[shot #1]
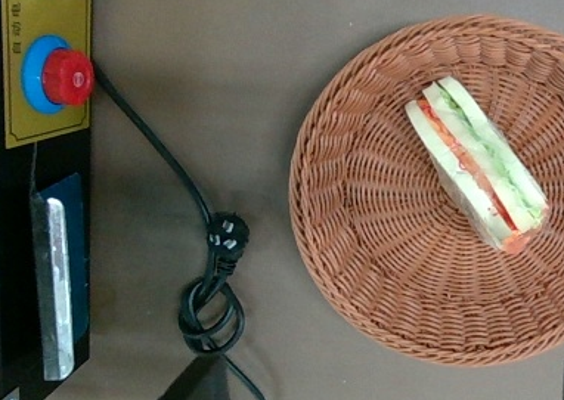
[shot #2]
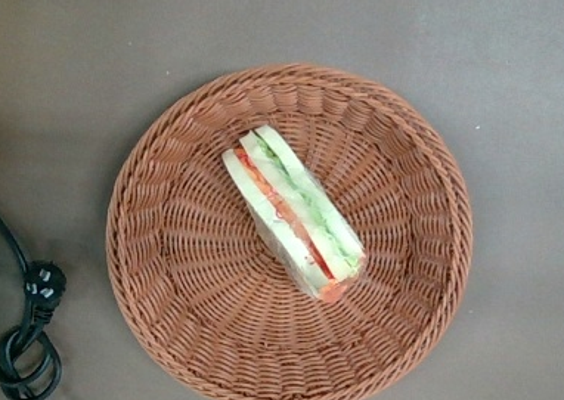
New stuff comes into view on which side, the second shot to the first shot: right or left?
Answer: Left.
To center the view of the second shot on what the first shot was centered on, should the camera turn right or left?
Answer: Left.
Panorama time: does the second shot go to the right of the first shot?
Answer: Yes.
